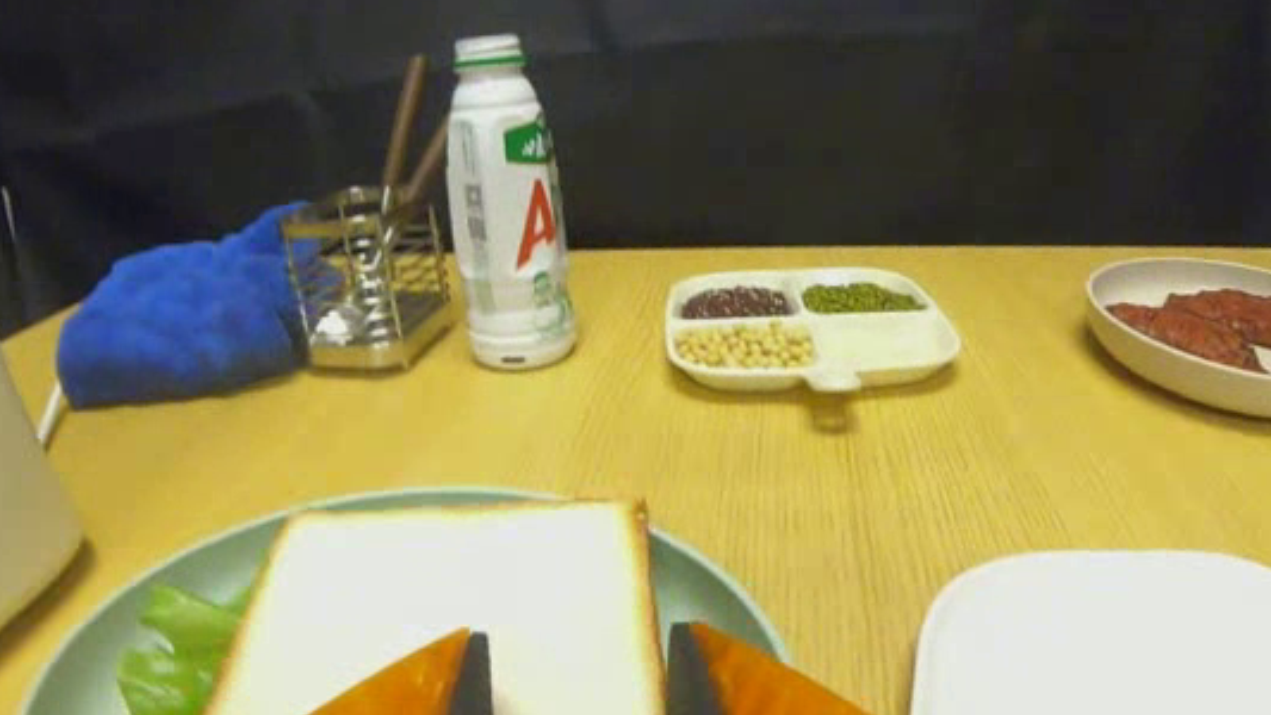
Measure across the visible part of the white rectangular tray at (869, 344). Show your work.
Physical size: about 16.8 cm
Edge pixels: (666, 330), (955, 330)
Apparent size = 955 - 666 = 289 px
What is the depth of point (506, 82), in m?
0.400
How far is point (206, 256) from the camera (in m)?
0.475
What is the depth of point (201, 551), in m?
0.227
